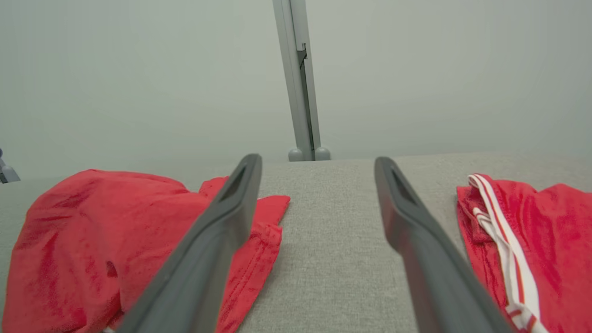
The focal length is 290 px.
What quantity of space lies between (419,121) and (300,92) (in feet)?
0.953

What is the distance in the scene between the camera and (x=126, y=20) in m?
0.670

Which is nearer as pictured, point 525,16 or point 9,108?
point 525,16

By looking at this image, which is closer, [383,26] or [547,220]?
[547,220]

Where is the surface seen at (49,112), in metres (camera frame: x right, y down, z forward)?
(-0.698, -0.154, 0.846)

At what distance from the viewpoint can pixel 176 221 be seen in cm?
22.8

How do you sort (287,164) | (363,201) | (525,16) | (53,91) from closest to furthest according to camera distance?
1. (363,201)
2. (287,164)
3. (525,16)
4. (53,91)

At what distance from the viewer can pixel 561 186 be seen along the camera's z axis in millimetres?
241

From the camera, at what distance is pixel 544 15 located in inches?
19.53

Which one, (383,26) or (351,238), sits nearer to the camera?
(351,238)

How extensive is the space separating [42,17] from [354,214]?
0.891 meters

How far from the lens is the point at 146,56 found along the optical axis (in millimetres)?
705

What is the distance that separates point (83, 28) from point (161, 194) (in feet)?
2.329

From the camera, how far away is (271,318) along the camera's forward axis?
22.2 cm

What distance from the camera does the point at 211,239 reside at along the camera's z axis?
75mm

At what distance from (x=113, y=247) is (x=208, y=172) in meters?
0.265

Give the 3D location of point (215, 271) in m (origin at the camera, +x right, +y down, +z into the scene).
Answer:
(-0.019, 0.025, 0.071)

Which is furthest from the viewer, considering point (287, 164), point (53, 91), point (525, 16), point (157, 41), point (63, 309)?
point (53, 91)

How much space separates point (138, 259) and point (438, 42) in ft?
2.053

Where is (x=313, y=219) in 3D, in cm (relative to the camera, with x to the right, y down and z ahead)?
(1.9, 5.6, 31.1)

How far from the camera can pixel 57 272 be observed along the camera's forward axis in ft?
0.745

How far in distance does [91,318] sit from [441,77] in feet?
2.198

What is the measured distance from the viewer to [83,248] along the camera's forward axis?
0.228 metres
